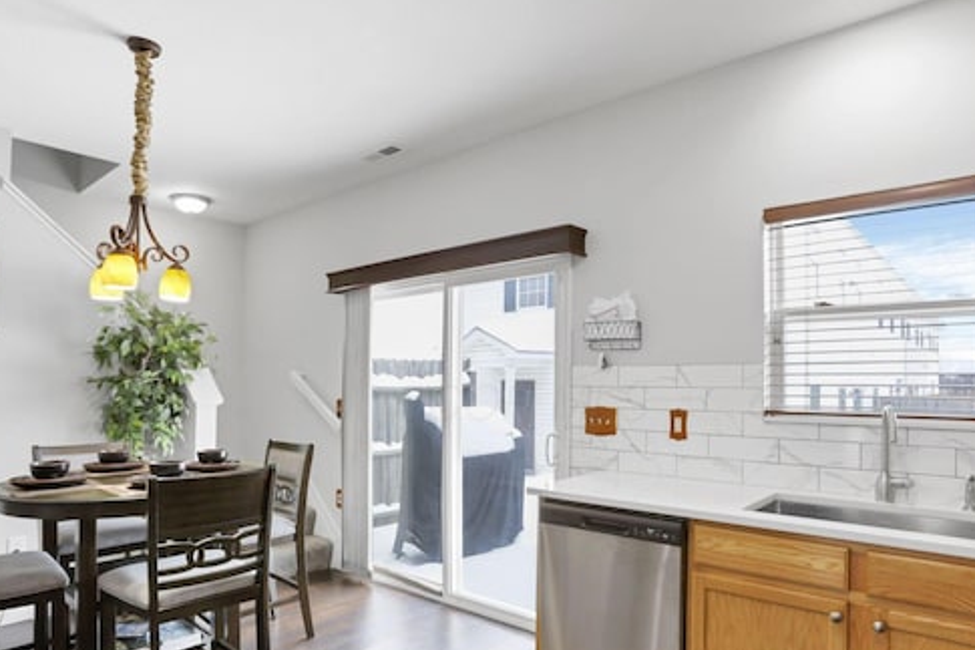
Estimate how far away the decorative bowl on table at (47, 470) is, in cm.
254.3
